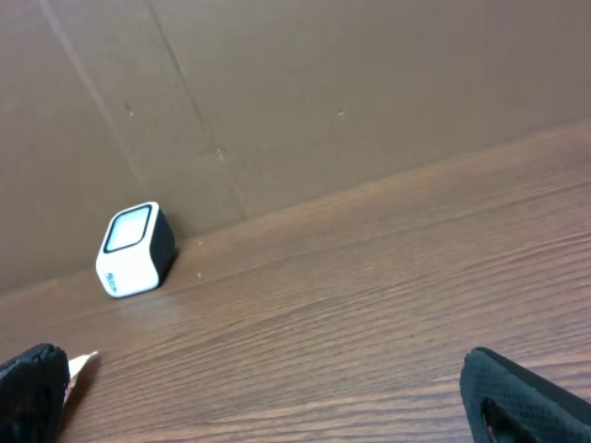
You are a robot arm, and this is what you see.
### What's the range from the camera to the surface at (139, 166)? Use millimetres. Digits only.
634

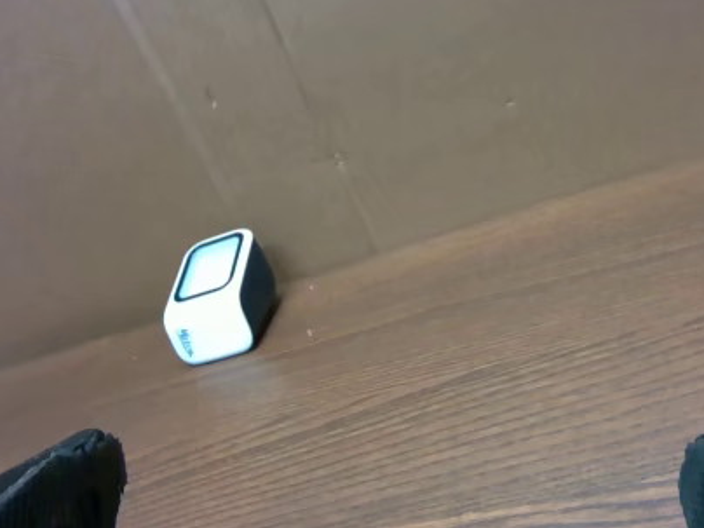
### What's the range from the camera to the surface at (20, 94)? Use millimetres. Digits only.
665

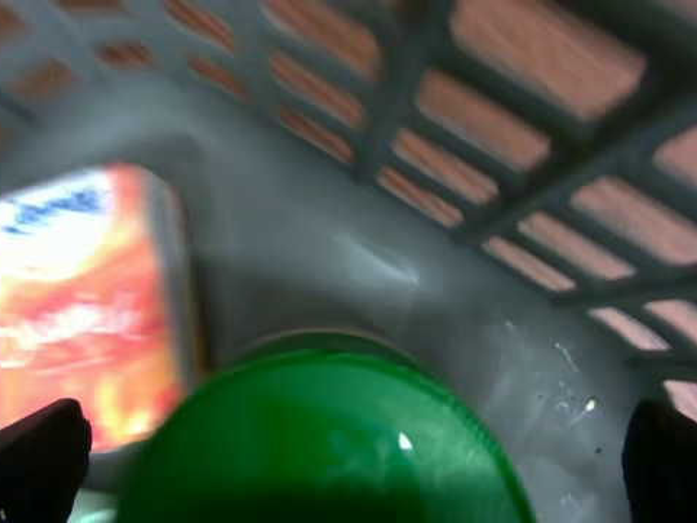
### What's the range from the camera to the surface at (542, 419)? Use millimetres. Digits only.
157

